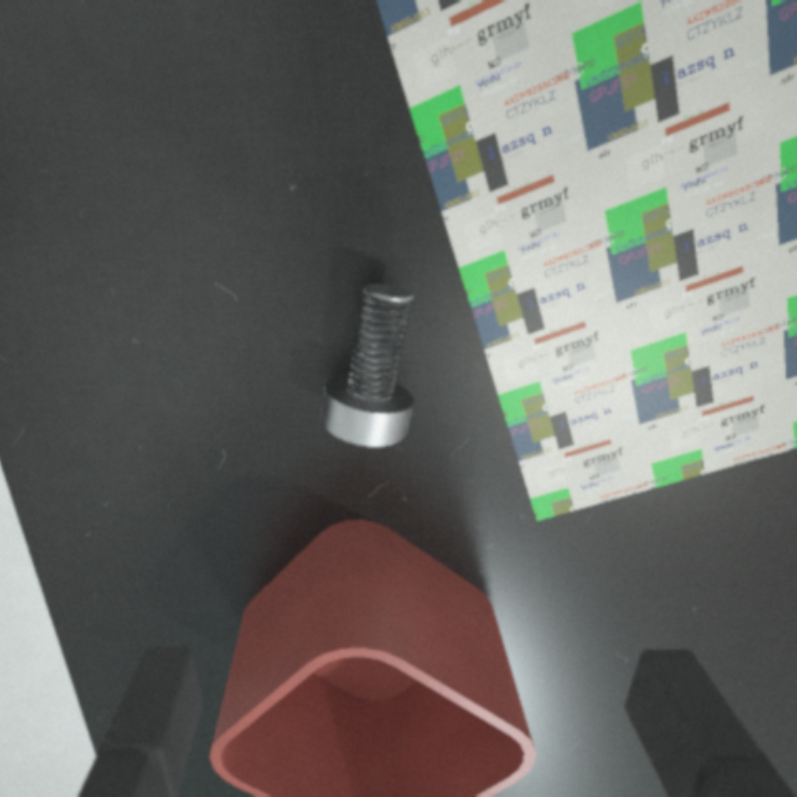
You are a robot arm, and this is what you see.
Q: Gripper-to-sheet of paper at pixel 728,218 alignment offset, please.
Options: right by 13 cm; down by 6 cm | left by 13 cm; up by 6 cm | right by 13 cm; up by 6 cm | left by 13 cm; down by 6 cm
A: right by 13 cm; up by 6 cm
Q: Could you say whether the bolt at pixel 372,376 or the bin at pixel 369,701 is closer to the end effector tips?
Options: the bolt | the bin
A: the bolt
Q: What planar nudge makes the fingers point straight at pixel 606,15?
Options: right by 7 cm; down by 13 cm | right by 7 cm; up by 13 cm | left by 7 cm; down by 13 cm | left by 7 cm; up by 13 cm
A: right by 7 cm; up by 13 cm
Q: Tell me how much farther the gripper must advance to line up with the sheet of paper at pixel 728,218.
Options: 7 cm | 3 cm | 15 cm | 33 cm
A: 15 cm
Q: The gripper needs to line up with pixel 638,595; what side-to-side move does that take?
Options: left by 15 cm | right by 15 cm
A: right by 15 cm
